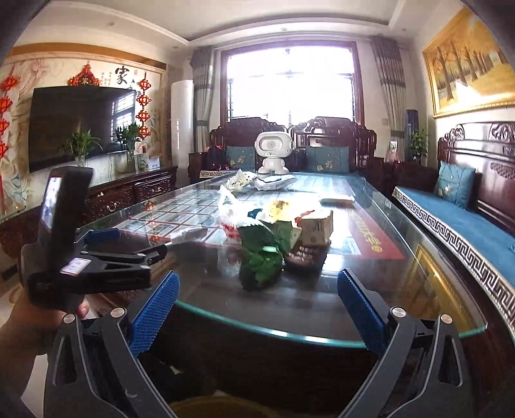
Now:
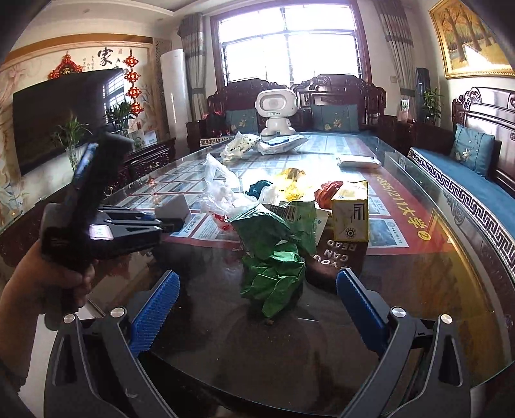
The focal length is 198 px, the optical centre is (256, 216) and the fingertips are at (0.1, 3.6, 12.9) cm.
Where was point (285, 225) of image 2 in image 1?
[272, 233]
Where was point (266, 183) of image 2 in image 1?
[260, 210]
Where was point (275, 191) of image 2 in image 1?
[266, 216]
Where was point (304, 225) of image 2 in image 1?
[283, 235]
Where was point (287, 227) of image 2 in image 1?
[273, 235]
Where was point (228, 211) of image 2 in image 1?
[235, 223]
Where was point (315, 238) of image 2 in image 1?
[290, 243]
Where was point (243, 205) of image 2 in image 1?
[245, 220]
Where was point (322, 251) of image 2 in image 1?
[295, 252]
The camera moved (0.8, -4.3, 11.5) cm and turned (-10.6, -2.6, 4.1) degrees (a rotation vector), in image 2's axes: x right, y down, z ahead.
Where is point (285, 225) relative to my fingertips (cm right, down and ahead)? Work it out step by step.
In image 1: (272, 233)
Lens distortion: small
With the camera's turn undone = (272, 233) rotated by (10.6, 2.6, -4.1) degrees = (281, 195)
Shift in y = 195 − 225 = -30 px
Pixels from centre = 195 − 216 = -21 px
Depth = (focal length × move down − pixels from centre × move ahead) / shift = (198 × (-4.3) − (-21) × 11.5) / (-30) = (-851.4 − (-241.5)) / (-30) = -609.9 / (-30) = 20.3 cm
Right of the camera = (x − centre x) × depth / focal length = (285 − 256) × 20.3 / 198 = 3.0 cm
Down from the camera = (y − centre y) × depth / focal length = (225 − 216) × 20.3 / 198 = 0.9 cm
From the fingertips = (right, down, depth) − fingertips = (3.0, 0.9, 20.3) − (0.1, 3.6, 12.9) = (2.9, -2.7, 7.4) cm
Between the fingers? no
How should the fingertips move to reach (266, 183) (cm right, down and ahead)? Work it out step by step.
In image 1: (260, 210)
Lens distortion: small
With the camera's turn undone = (260, 210) rotated by (10.6, 2.6, -4.1) degrees = (267, 172)
Shift in y = 172 − 183 = -11 px
Pixels from centre = 172 − 216 = -44 px
Depth = (focal length × move down − pixels from centre × move ahead) / shift = (198 × (-4.3) − (-44) × 11.5) / (-11) = (-851.4 − (-506)) / (-11) = -345.4 / (-11) = 31.4 cm
Right of the camera = (x − centre x) × depth / focal length = (266 − 256) × 31.4 / 198 = 1.6 cm
Down from the camera = (y − centre y) × depth / focal length = (183 − 216) × 31.4 / 198 = -5.2 cm
From the fingertips = (right, down, depth) − fingertips = (1.6, -5.2, 31.4) − (0.1, 3.6, 12.9) = (1.5, -8.8, 18.5) cm
Between the fingers? no
